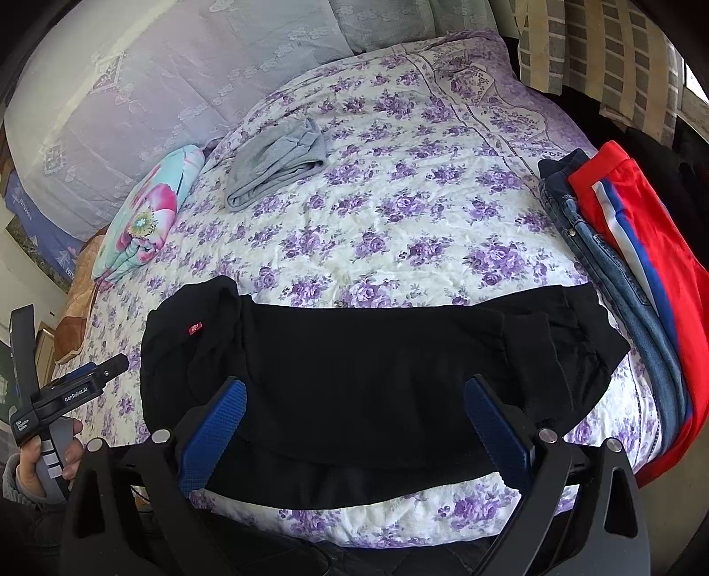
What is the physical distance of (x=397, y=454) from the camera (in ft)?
0.66

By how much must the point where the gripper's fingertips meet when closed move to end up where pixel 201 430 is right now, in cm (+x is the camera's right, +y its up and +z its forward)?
(-5.2, -0.5, -5.8)

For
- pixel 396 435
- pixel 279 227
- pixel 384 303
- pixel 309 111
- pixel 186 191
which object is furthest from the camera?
pixel 186 191

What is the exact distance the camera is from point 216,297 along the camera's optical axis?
0.32 meters

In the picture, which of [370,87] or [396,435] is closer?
[396,435]

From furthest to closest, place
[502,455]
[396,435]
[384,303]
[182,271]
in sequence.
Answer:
[182,271] > [384,303] > [396,435] > [502,455]

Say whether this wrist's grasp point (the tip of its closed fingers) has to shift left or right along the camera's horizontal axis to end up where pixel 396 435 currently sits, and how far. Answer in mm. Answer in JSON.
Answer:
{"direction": "right", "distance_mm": 33}

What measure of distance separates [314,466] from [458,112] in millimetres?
657

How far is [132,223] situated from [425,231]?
0.71 meters

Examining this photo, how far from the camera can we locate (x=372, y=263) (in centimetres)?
33.2

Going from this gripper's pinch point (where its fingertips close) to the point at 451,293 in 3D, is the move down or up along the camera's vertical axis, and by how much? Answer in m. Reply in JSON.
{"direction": "up", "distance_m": 0.046}

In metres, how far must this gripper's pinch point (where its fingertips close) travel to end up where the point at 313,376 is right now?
0.15

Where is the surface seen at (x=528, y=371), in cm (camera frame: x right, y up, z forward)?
(14.1, -5.7, 18.8)

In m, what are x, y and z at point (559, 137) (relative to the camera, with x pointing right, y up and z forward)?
(0.388, 0.314, 0.339)

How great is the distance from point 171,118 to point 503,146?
93.6 centimetres

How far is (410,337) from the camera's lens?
10.08 inches

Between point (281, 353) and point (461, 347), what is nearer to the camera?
point (461, 347)

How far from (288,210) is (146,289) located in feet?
1.27

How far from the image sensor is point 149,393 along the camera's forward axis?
12.73 inches

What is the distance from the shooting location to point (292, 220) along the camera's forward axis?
431 mm

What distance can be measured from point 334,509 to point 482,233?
13.45 inches

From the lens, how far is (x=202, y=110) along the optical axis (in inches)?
23.46

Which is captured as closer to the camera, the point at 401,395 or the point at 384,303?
the point at 401,395

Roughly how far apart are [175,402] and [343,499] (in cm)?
22.8

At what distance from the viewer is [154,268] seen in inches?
20.54

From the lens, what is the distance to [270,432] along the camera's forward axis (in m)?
0.24

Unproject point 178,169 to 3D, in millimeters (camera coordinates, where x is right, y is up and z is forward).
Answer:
(-540, 404, 629)
